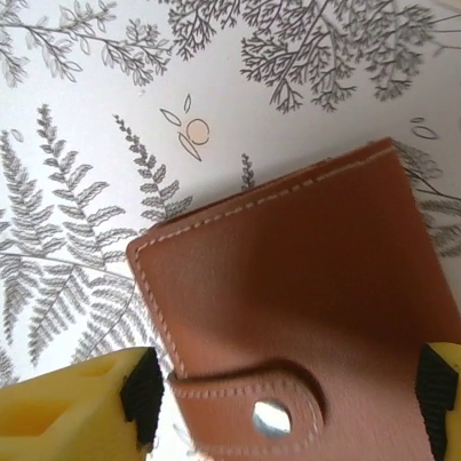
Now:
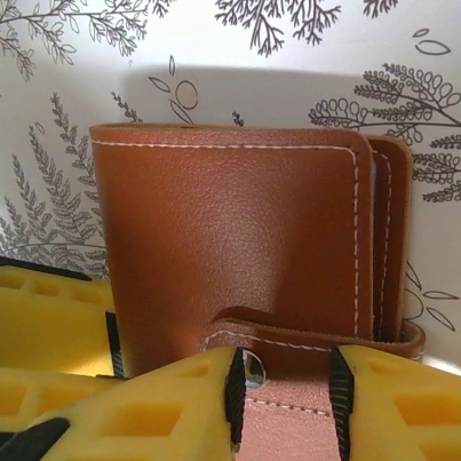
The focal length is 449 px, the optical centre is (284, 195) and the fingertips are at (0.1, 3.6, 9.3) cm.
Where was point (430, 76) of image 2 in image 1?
[420, 153]
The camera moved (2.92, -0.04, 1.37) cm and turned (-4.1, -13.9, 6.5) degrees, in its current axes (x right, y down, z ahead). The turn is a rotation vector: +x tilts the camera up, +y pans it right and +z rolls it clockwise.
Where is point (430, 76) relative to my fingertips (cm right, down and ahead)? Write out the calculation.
Match in image 1: (420, 153)
Lens distortion: small
Corrected for the turn = (420, 153) rotated by (4.1, 13.9, -6.5) degrees = (545, 90)
Parallax in x = 545 - 430 = 115 px
Pixels from centre = 545 - 284 = 261 px
Depth = (focal length * move right - pixels from centre * move ahead) / parallax = (449 * 2.92 - 261 * 1.37) / 115 = (1311.08 - 357.57) / 115 = 953.51 / 115 = 8.3 cm
Right of the camera = (x - centre x) * depth / focal length = (430 - 284) * 8.3 / 449 = 2.7 cm
Down from the camera = (y - centre y) * depth / focal length = (76 - 195) * 8.3 / 449 = -2.2 cm
Offset = (right, down, depth) - fingertips = (2.7, -2.2, 8.3) - (0.1, 3.6, 9.3) = (2.6, -5.8, -1.0) cm
Between the fingers? no
